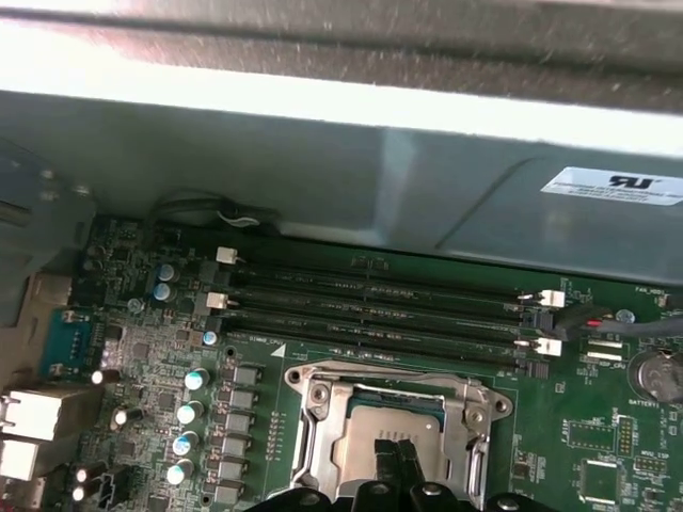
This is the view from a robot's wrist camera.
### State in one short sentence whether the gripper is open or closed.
The gripper is closed.

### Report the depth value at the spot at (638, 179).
0.087 meters

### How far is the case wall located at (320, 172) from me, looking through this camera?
0.119 meters

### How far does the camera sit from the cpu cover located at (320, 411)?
0.188 meters

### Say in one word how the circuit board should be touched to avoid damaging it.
Gently

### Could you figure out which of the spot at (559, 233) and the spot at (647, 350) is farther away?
The spot at (647, 350)

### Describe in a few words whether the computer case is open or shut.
Open, with the inside exposed

